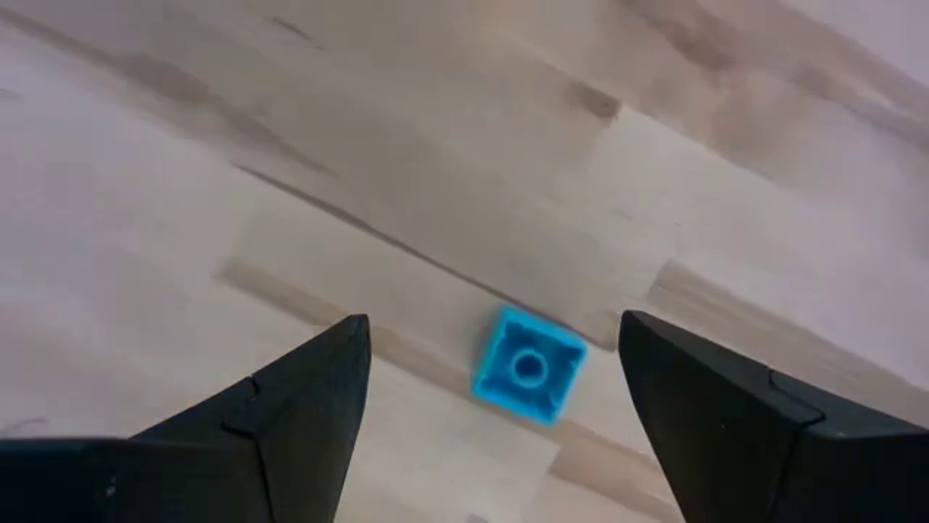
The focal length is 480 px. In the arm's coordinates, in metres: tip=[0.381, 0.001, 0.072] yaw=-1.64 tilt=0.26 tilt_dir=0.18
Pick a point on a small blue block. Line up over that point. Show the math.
Small blue block: at (529, 365)
Where the gripper would land: (501, 284)
Error right in the image ≈ 0.010 m
Error up in the image ≈ -0.026 m
Image right, in the arm's axes = (cos(yaw), sin(yaw)) = (cos(-1.64), sin(-1.64)) = (-0.069, -0.998)
Image up, in the arm's axes = (-sin(yaw), cos(yaw)) = (0.998, -0.069)
Move = error right × image right + error up × image up = 0.010 × (-0.069, -0.998) + (-0.026) × (0.998, -0.069) = (-0.027, -0.008) m
Target = tip + move = (0.381, 0.001) + (-0.027, -0.008) = (0.354, -0.007) m
Distance to move = √((-0.027)² + (-0.008)²) = 0.028 m
Lined up to begin with (within 0.02 m)? 0.028 ≥ 0.02, so no
